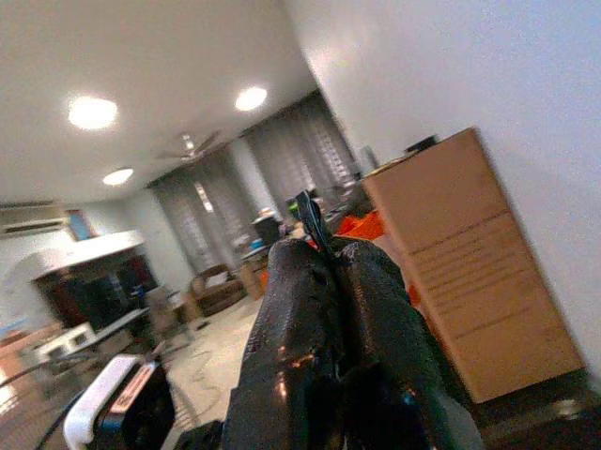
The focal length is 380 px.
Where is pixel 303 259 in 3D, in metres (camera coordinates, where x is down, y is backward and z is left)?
(0.008, -0.080, -0.001)

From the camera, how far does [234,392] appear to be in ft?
0.20

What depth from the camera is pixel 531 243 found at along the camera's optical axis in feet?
1.85

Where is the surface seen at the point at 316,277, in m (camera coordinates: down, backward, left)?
(0.011, -0.075, -0.003)

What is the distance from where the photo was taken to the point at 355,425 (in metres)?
0.06

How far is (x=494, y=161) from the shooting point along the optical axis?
56.3cm

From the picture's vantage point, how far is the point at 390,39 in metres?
0.79

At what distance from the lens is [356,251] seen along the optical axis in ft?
0.27

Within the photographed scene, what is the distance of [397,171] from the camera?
23.31 inches

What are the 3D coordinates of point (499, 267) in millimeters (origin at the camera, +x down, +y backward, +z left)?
(72, -572, -301)

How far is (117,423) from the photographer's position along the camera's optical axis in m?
0.16

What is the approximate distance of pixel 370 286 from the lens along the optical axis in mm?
70
